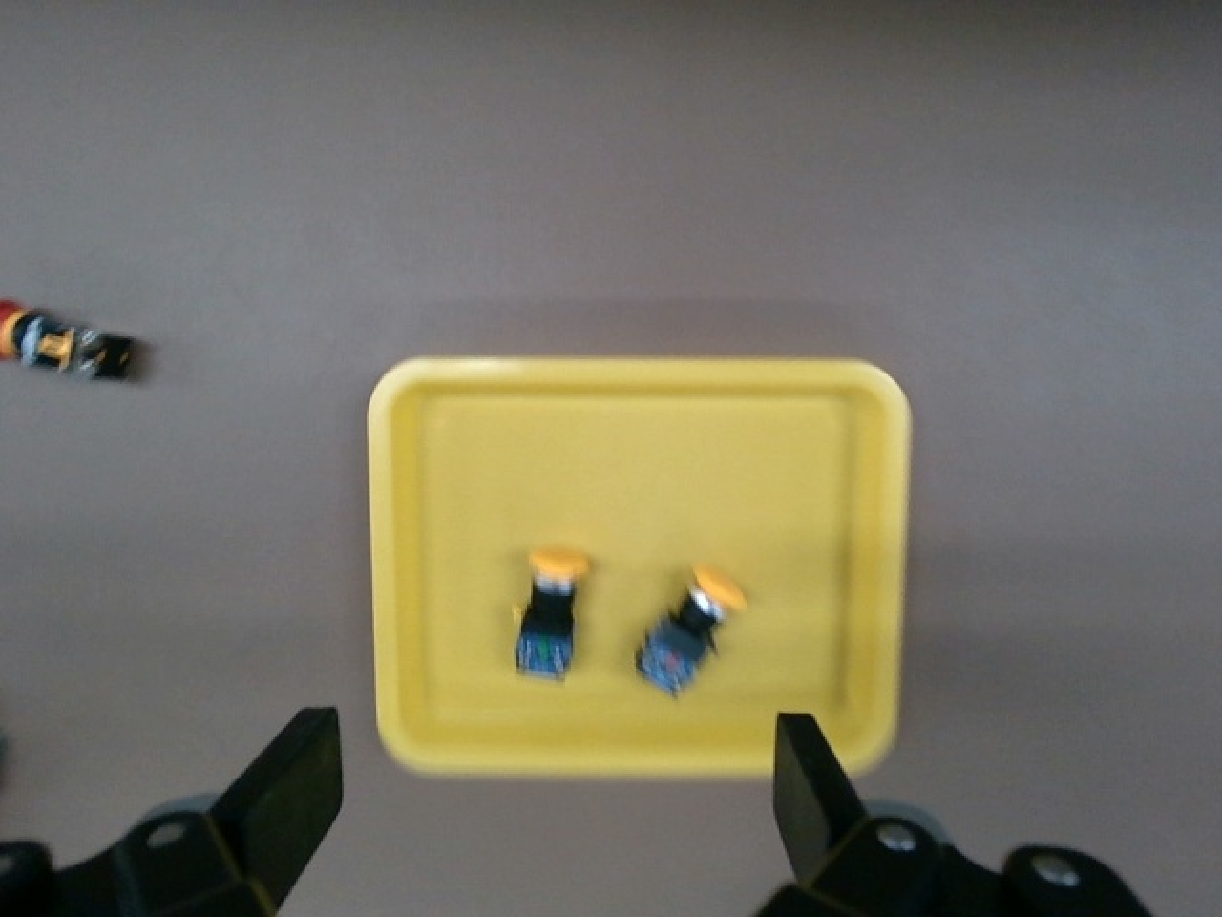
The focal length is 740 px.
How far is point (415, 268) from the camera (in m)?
0.47
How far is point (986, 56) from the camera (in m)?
0.46
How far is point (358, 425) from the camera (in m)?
0.48
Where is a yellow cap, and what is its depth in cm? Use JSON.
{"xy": [715, 583], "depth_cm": 47.5}
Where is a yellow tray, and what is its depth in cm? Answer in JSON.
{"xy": [760, 469], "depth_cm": 48.6}
